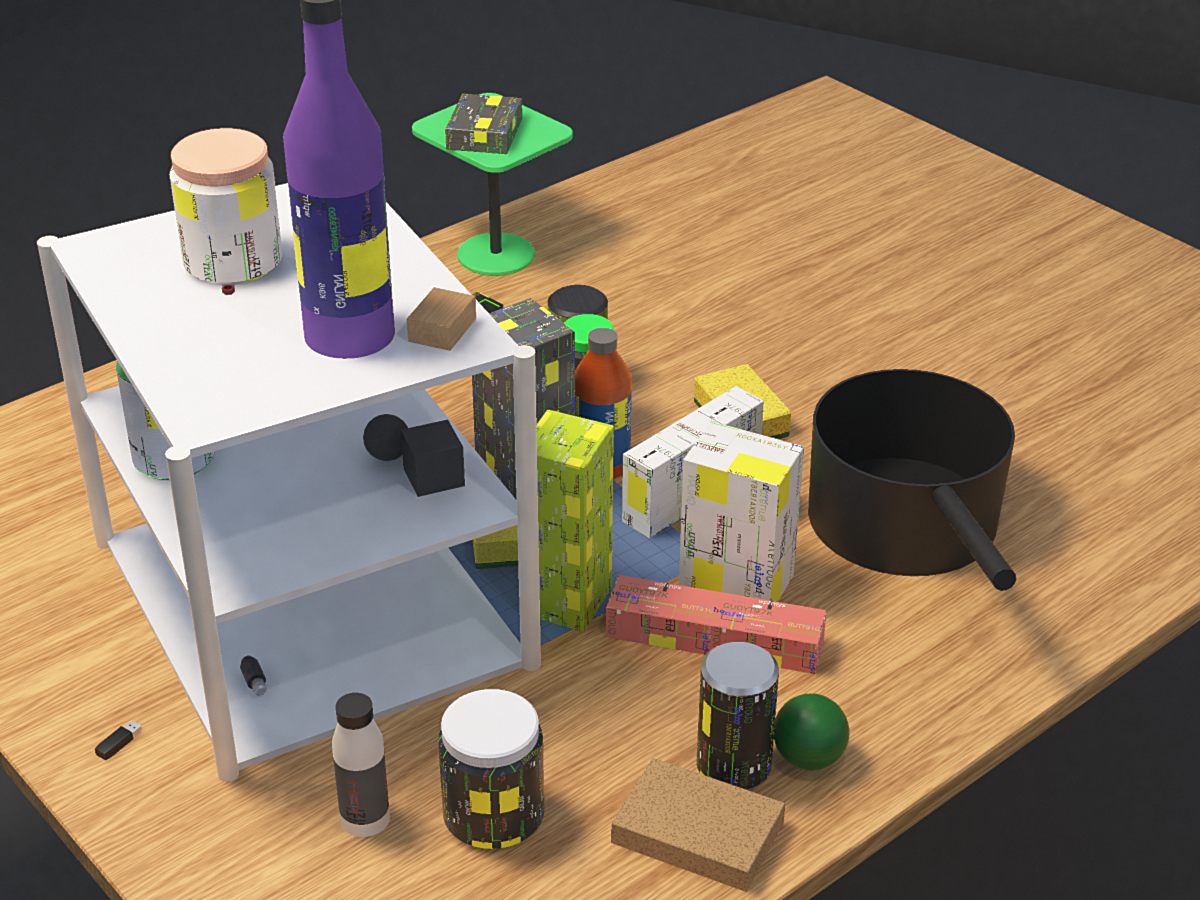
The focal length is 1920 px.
I want to know how far the bottle at x=605, y=391 is from the camera.
=> From where the picture was taken, the bottle at x=605, y=391 is about 2.0 metres away.
The box at x=574, y=517: more than 3.8 metres from the lens or not? Return a boolean.
=> false
Need depth of the point at x=1071, y=395 from the camera.
=> The z-distance from the camera to the point at x=1071, y=395 is 2.2 metres.
depth check: the cube at x=433, y=458 vs the point at x=449, y=396, which is farther
=> Measured from the camera, the farther of the cube at x=433, y=458 and the point at x=449, y=396 is the point at x=449, y=396.
Tell me the distance from the camera to the jar at x=225, y=206.
=> The z-distance from the camera to the jar at x=225, y=206 is 1.6 metres.
Tell me which of the point at x=693, y=854 and the point at x=879, y=415 is more distant from the lens.
=> Between the point at x=693, y=854 and the point at x=879, y=415, the more distant from the lens is the point at x=879, y=415.
Quick one: the point at x=451, y=618 nearer the lens than the point at x=1004, y=769? Return a boolean.
=> true
